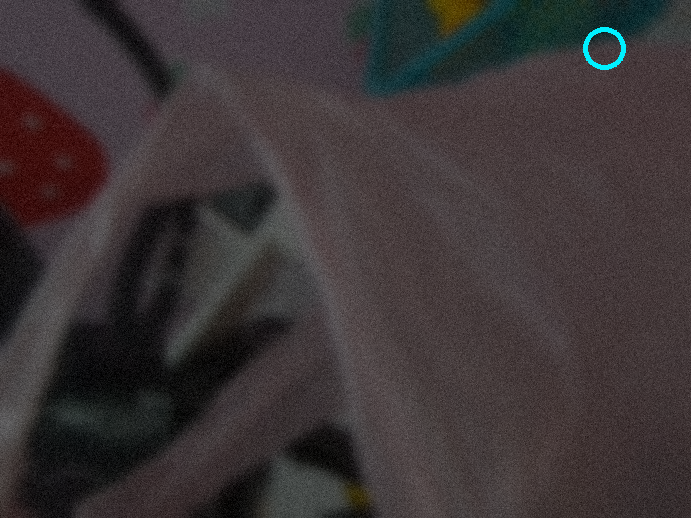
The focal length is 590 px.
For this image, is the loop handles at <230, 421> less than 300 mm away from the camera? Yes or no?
Yes.

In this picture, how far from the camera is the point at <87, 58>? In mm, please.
Around 651 mm.

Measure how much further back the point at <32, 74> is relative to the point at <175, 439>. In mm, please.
Around 417 mm.

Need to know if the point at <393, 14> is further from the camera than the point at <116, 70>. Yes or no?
No.

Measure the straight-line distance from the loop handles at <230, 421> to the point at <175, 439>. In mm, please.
Around 39 mm.

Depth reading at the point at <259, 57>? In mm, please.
Around 696 mm.

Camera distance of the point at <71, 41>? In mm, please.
Around 640 mm.

